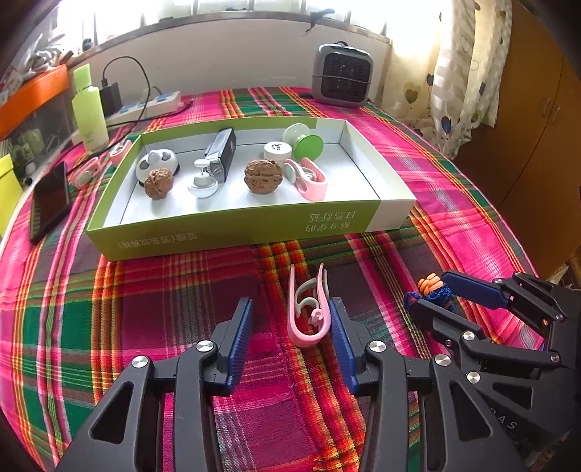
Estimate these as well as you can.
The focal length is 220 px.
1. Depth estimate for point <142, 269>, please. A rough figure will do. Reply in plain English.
I'd say 132mm.
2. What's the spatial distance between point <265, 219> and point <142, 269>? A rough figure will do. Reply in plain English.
Somewhere around 94mm.
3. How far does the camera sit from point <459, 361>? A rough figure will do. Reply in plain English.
Point <459, 361> sits about 72mm away.
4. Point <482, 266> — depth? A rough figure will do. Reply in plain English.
Estimated at 164mm.
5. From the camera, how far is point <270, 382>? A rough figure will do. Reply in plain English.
It's roughly 102mm from the lens.
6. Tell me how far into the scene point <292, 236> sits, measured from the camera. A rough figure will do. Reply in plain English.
It's about 155mm away.
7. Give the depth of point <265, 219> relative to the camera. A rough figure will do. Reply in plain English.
134mm from the camera.
